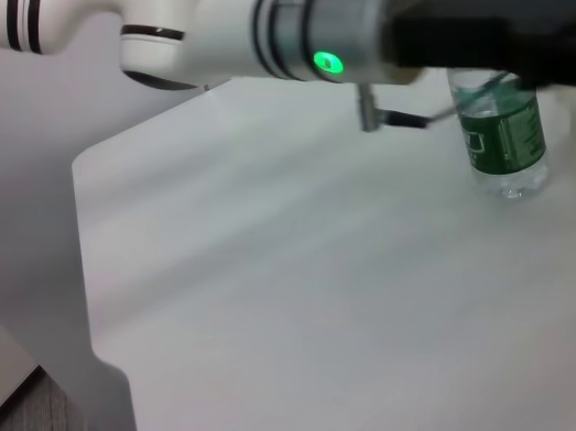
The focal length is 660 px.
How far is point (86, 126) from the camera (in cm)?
86.2
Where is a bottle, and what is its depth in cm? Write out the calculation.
Pixel: (501, 125)
Edges: (465, 139), (539, 120)
Apparent size = √((539 − 465)² + (139 − 120)²) = 76 px
True size ≈ 5.5 cm
Depth = focal length × true size ÷ apparent size = 660 × 5.5 ÷ 76 = 47.8 cm
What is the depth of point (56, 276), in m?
0.94
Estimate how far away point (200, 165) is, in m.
0.73
